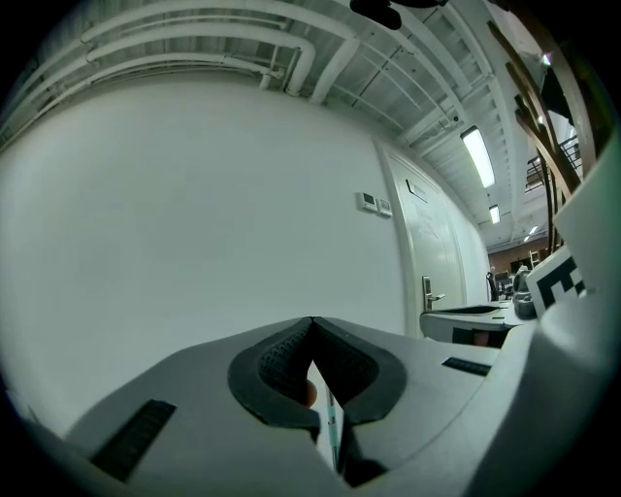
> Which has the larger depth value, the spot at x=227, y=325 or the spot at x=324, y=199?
spot at x=324, y=199
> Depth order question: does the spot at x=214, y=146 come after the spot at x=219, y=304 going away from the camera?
yes
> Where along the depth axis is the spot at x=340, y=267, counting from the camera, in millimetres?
513
